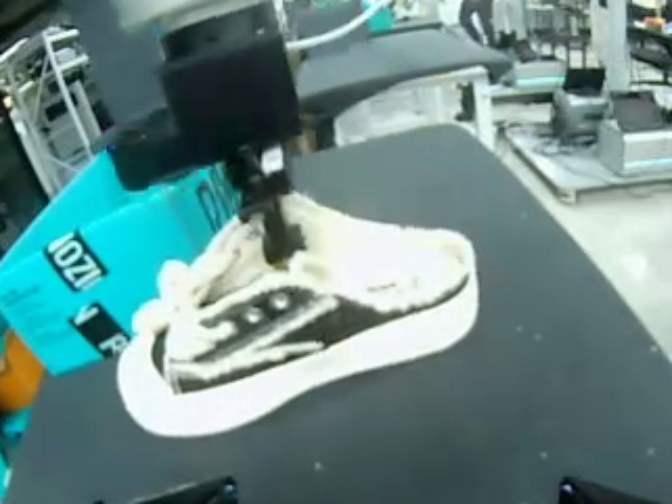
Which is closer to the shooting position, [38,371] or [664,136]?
[38,371]

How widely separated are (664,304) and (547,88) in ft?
6.997

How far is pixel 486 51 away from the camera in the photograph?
4.497ft

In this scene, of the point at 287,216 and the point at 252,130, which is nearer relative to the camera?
the point at 252,130

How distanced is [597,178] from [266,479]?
6.365ft

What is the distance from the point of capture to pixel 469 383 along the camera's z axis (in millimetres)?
314

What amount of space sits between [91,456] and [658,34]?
2.615 meters

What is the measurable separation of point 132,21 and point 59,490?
1.336 feet

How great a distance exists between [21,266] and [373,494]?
1.386ft

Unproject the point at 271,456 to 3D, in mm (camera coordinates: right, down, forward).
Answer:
(-53, 153, 309)

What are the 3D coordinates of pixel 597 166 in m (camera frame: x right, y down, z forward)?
(1.197, -0.453, 1.800)

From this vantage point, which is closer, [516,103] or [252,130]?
[252,130]

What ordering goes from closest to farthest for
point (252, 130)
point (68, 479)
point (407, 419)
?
point (252, 130) < point (407, 419) < point (68, 479)

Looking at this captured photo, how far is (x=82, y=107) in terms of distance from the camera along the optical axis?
3288mm

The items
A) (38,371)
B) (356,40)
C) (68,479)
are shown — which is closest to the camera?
(68,479)

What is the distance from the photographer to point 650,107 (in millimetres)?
1561

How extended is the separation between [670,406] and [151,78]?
1.813 m

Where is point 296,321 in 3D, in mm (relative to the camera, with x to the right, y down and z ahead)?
(-22, 37, 236)

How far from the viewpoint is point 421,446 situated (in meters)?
0.282

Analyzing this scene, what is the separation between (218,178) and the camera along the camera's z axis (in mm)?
518

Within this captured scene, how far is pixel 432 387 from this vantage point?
322 millimetres

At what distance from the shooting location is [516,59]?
282.5 cm

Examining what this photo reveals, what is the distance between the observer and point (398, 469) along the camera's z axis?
0.891 feet
